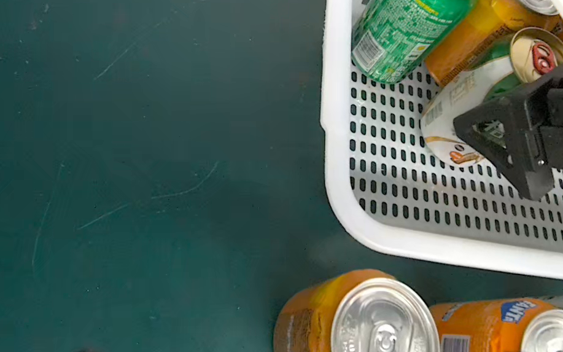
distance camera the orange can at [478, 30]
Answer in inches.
11.9 inches.
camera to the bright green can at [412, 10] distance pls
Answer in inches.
11.0 inches.
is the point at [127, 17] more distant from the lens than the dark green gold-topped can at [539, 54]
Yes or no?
Yes.
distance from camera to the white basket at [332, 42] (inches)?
9.8 inches.
